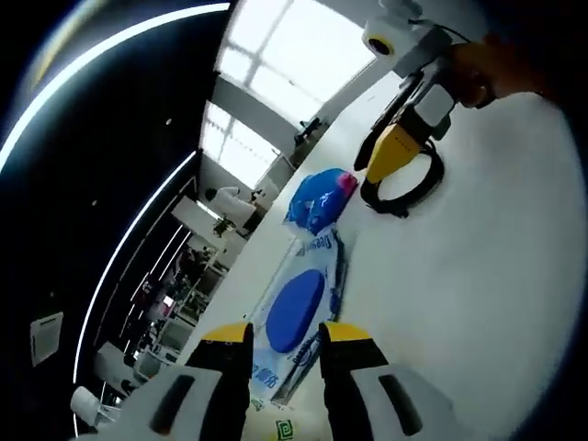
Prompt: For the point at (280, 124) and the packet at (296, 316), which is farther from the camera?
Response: point at (280, 124)

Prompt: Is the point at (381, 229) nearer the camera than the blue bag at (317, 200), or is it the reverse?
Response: point at (381, 229)

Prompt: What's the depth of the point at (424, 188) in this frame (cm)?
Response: 17.1

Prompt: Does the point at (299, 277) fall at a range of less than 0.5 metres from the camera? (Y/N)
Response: Y

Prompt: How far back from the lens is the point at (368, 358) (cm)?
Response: 6.6

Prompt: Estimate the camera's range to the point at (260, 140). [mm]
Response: 3048

